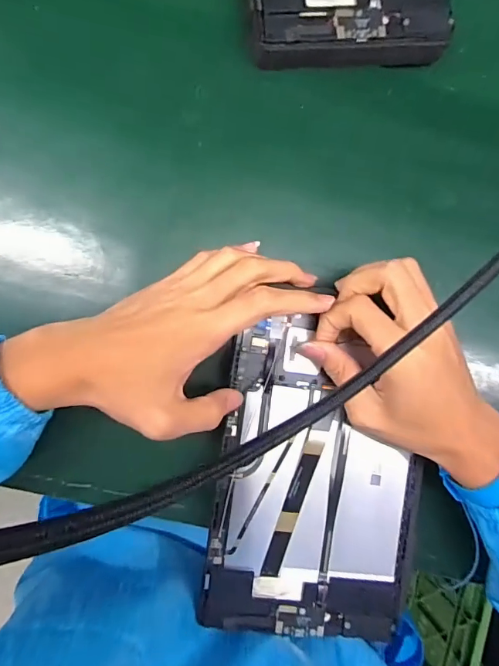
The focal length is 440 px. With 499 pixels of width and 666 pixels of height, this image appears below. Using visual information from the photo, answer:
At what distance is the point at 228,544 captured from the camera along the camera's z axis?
0.324 metres

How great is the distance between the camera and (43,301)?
1.103ft

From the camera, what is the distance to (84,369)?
28.7 centimetres

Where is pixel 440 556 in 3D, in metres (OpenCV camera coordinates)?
(0.157, 0.184, 0.363)

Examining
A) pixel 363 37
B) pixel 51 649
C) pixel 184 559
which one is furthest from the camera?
pixel 184 559

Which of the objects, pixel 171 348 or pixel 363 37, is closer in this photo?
pixel 171 348

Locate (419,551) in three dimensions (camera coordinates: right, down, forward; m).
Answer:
(0.142, 0.182, 0.368)

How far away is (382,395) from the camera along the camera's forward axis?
0.301 m

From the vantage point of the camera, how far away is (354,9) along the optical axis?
32.7cm

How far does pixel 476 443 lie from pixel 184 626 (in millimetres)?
238

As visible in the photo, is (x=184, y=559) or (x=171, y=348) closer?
(x=171, y=348)

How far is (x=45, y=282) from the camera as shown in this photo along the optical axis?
336 millimetres

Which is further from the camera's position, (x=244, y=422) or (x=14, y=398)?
(x=244, y=422)

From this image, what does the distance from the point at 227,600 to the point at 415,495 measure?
6.33 inches

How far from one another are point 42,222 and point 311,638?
0.374 m

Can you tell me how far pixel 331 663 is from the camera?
312mm

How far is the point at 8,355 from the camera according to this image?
283mm

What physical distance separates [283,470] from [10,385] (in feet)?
0.640

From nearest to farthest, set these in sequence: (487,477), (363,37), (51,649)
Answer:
(51,649)
(487,477)
(363,37)

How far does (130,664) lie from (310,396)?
7.97 inches

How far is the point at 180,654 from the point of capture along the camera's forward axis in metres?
0.287

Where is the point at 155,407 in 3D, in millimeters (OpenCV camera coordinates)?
(-59, 47, 277)

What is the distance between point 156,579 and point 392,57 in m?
0.443
